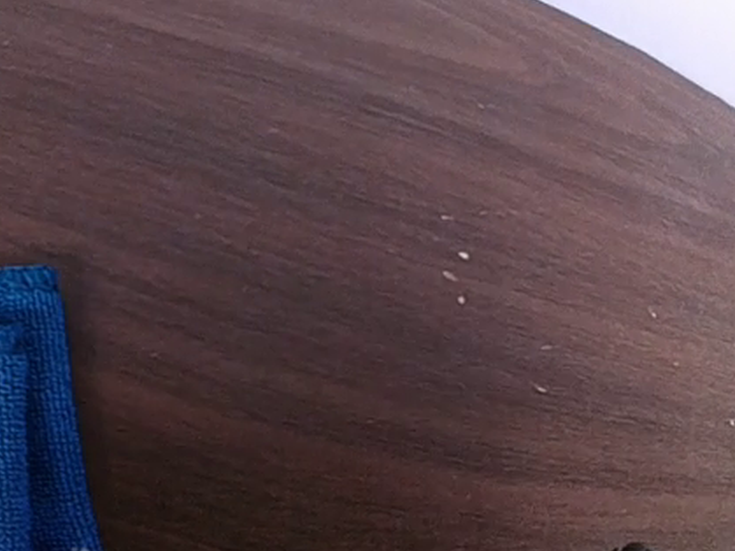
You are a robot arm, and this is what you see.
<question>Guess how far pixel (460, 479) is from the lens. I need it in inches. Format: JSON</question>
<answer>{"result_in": 5.1}</answer>
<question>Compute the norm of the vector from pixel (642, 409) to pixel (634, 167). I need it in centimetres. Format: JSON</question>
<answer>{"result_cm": 9.3}</answer>
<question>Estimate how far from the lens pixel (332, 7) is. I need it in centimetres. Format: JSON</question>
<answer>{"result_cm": 18.4}</answer>
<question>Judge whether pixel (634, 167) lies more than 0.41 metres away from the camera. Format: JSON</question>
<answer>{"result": false}</answer>
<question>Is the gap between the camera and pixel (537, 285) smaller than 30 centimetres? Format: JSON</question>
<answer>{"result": true}</answer>
